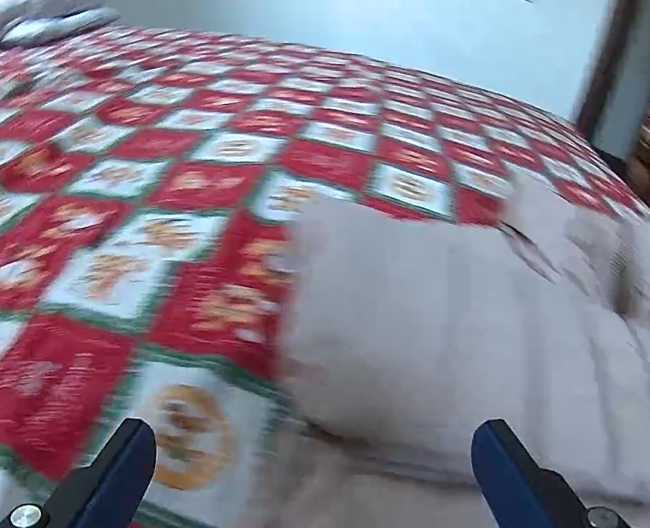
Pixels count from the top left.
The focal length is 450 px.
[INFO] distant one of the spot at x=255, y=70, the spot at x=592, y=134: The spot at x=592, y=134.
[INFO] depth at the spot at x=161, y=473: 17.0 cm.
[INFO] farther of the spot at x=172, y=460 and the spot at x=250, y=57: The spot at x=250, y=57.
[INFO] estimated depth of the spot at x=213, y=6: 187.8 cm.
